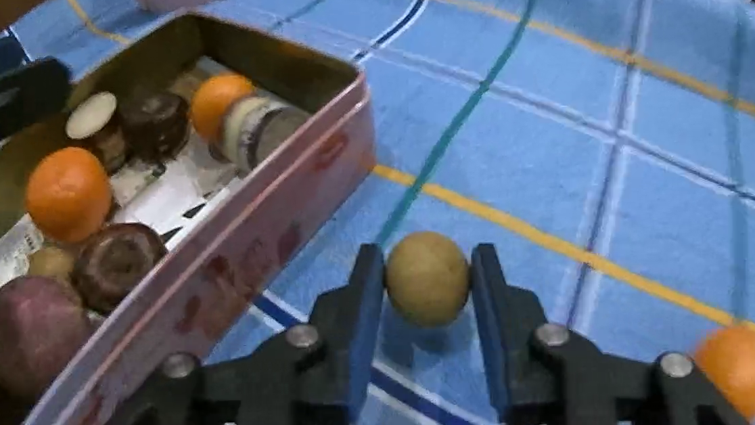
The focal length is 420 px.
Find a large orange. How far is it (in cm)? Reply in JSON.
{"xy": [219, 91], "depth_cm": 17.3}
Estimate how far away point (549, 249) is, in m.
0.154
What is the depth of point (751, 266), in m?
0.141
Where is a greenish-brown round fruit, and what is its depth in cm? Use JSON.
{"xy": [426, 265], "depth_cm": 11.1}
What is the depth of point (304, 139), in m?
0.135
